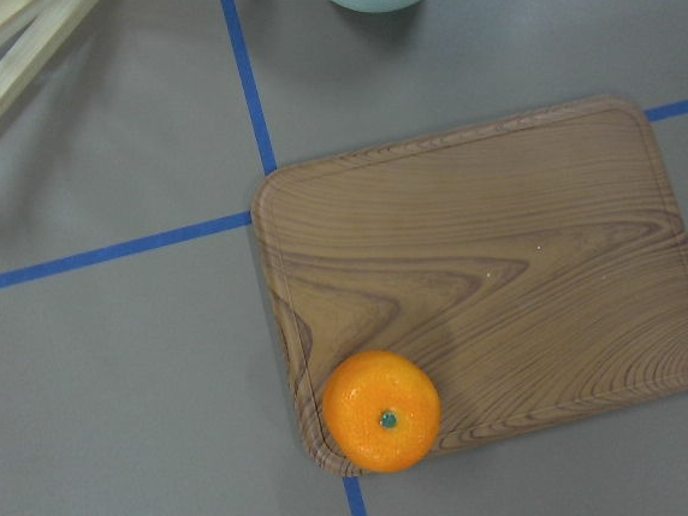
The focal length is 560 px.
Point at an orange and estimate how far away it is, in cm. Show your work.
Position in the image: (381, 408)
Edges: (348, 359), (416, 461)
Size in pixels = √((416 − 348)² + (461 − 359)²) = 123 px
Actual size ≈ 7.1 cm
Depth = focal length × actual size ÷ size in pixels = 560 × 7.1 ÷ 123 = 32.3 cm
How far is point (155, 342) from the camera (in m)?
0.40
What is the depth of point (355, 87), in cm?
42.5
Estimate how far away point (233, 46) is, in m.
0.43
